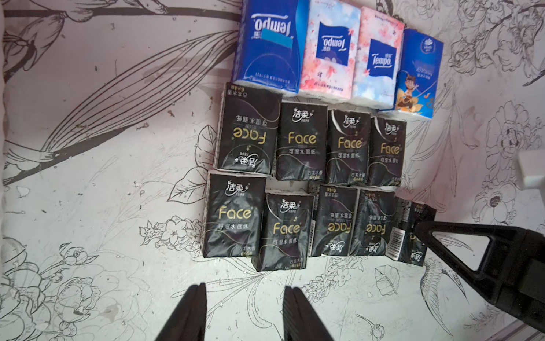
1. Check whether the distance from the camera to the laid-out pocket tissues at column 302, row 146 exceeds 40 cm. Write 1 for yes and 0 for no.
0
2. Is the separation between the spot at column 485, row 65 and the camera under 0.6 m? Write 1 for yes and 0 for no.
1
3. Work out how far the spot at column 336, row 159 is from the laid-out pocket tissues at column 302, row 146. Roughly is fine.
4 cm
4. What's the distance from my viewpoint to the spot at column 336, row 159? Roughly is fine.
23 cm
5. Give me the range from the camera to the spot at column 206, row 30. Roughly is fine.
19 cm
